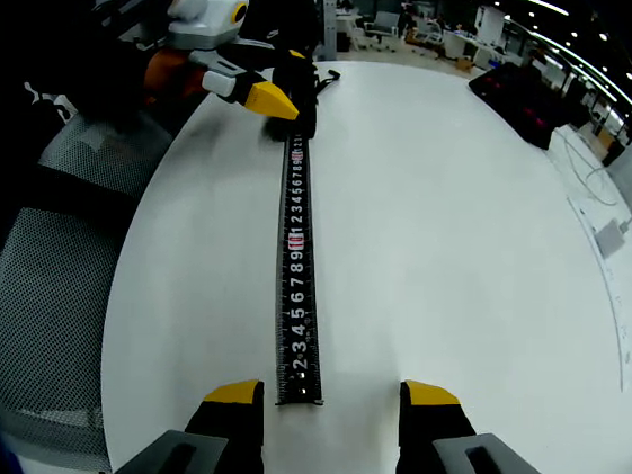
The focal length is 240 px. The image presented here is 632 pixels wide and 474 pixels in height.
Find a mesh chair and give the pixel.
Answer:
(47, 305)

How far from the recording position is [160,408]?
11.0 cm

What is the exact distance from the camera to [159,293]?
160 millimetres

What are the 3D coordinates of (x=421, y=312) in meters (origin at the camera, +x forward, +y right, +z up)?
(0.140, 0.069, -0.049)

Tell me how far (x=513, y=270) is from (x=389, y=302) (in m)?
0.120

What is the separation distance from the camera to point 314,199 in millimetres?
197

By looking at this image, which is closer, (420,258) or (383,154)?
(420,258)

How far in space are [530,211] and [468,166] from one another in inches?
3.50

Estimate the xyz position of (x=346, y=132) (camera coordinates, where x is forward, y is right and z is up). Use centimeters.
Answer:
(25.3, 3.3, 12.0)

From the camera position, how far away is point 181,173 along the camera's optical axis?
242 millimetres

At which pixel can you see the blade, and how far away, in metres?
(296, 238), 0.165 metres

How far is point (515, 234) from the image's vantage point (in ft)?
0.553

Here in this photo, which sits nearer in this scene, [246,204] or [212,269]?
[212,269]

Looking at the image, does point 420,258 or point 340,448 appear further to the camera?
point 420,258

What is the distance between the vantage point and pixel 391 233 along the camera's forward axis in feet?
0.572

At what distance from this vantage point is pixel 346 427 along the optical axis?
0.105m

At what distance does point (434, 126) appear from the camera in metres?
0.262

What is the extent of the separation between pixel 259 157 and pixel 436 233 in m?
0.187

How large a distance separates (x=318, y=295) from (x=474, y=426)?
144 mm
